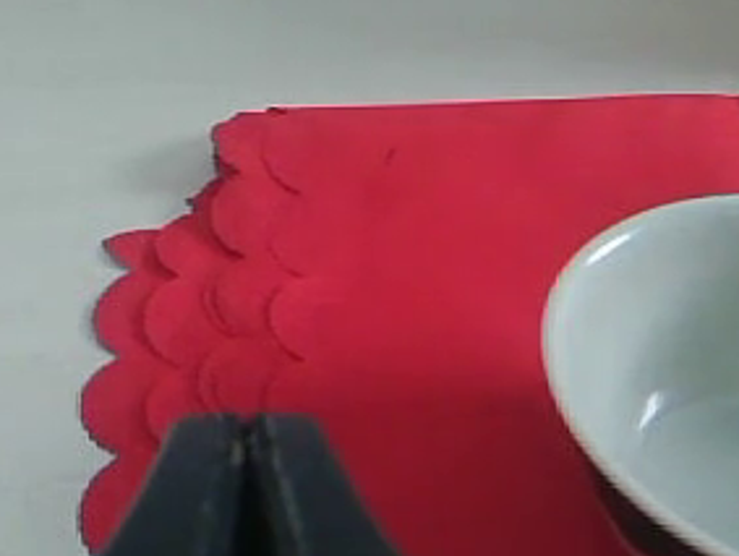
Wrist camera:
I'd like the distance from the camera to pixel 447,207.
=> 418 mm
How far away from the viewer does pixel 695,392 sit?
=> 358 mm
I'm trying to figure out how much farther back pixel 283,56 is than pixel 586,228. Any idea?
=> 89 mm
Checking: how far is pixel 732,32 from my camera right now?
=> 523 mm
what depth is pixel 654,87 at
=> 491 mm
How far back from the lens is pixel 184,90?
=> 482 mm
